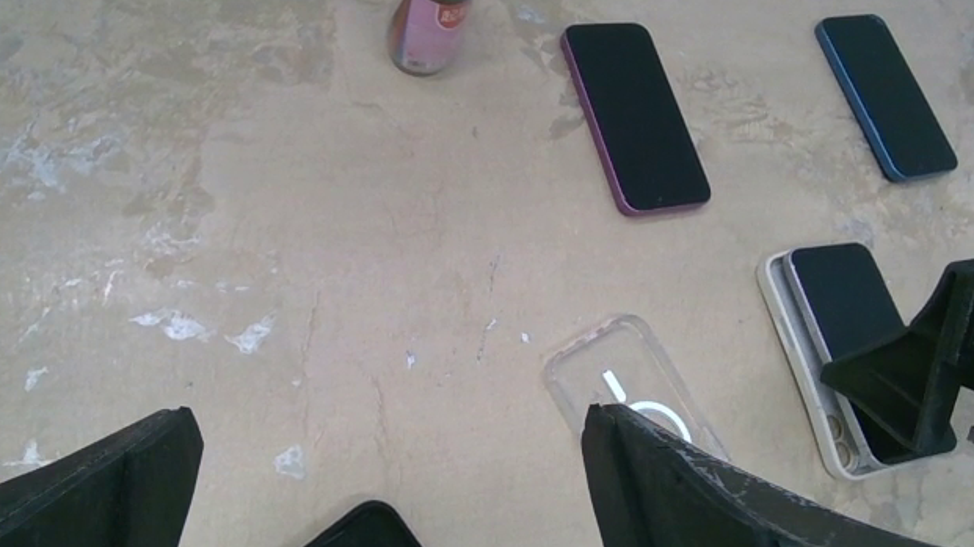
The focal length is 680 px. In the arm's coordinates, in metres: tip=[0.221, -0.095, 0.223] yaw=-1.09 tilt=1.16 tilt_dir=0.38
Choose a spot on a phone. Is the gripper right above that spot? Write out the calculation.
Phone: pixel (628, 102)
Where the gripper would land: (316, 481)
Gap right in the picture ≈ 0.196 m
Gap up in the picture ≈ 0.253 m
Picture right, in the arm's axes = (cos(yaw), sin(yaw)) = (cos(-1.09), sin(-1.09)) = (0.462, -0.887)
Picture up, in the arm's axes = (-sin(yaw), cos(yaw)) = (0.887, 0.462)
Move = gap right * picture right + gap up * picture up = 0.196 * (0.462, -0.887) + 0.253 * (0.887, 0.462) = (0.315, -0.057) m
Target = tip + move = (0.221, -0.095) + (0.315, -0.057) = (0.536, -0.152) m
Distance to move = sqrt(0.315^2 + (-0.057)^2) = 0.320 m
Lined up (within 0.02 m)? 0.320 >= 0.02, so no
